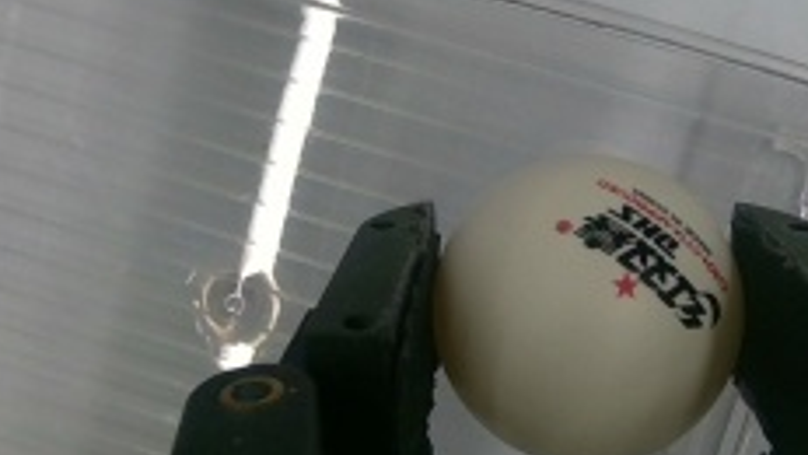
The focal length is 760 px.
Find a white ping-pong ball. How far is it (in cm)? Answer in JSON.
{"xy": [582, 313], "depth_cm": 7.2}
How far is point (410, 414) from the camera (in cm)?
7.7
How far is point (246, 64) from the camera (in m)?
0.189
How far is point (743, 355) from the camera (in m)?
0.091
